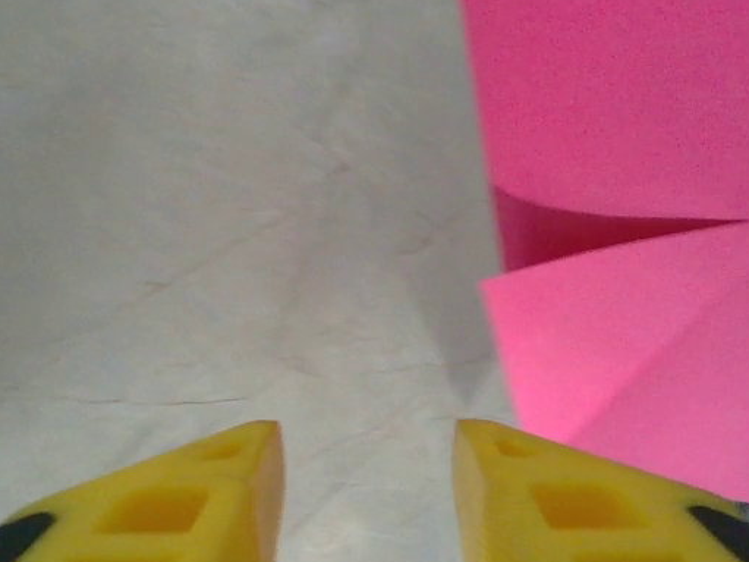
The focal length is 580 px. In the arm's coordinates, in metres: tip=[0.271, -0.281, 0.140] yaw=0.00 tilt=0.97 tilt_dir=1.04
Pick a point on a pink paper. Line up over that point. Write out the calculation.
Pink paper: pixel (655, 355)
Where the gripper would land: (144, 443)
Offset right in the picture ≈ 0.128 m
Offset up in the picture ≈ 0.026 m
Picture right, in the arm's axes = (cos(yaw), sin(yaw)) = (cos(0.00), sin(0.00)) = (1.000, 0.000)
Picture up, in the arm's axes = (-sin(yaw), cos(yaw)) = (0.000, 1.000)
Move = offset right × picture right + offset up × picture up = 0.128 × (1.000, 0.000) + 0.026 × (0.000, 1.000) = (0.128, 0.026) m
Goal = tip + move = (0.271, -0.281) + (0.128, 0.026) = (0.399, -0.255) m
Length of the move = √(0.128² + 0.026²) = 0.131 m
Lined up before the move (within 0.02 m)? 0.131 ≥ 0.02, so no
